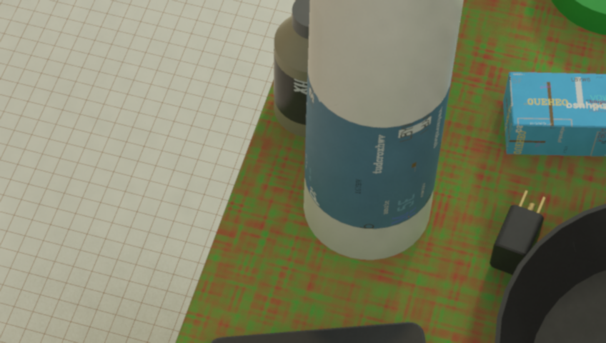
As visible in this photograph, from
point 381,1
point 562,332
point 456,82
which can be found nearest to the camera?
point 381,1

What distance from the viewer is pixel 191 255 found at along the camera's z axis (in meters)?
2.062

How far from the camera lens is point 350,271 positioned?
41.42 inches

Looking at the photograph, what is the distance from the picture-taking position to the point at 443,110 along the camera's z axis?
955mm

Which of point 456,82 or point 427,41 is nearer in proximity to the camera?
point 427,41

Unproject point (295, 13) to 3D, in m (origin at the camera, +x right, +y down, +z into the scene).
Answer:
(-0.005, -0.105, 1.035)

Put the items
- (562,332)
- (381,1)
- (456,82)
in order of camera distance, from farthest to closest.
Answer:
(456,82) > (562,332) > (381,1)

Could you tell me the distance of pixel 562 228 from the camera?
1021 millimetres

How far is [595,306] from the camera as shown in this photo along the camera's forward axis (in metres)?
1.036

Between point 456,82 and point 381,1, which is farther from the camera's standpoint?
point 456,82

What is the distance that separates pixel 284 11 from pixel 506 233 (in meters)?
1.302

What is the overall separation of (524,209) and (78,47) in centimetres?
131.3

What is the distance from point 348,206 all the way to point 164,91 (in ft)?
4.044

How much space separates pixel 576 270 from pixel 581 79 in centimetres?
14.4

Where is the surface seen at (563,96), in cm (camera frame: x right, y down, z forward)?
(18.2, -5.3, 109.2)

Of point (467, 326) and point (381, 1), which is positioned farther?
point (467, 326)

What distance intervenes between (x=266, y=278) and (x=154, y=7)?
130.1 cm

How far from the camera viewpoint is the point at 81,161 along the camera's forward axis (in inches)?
84.34

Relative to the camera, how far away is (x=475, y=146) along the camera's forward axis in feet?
3.645

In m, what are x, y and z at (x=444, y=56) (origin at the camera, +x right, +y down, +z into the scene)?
(0.082, -0.066, 0.898)

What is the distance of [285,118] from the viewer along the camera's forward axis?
1.106 metres

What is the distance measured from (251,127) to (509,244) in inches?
46.17

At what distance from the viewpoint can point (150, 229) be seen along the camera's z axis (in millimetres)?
2084
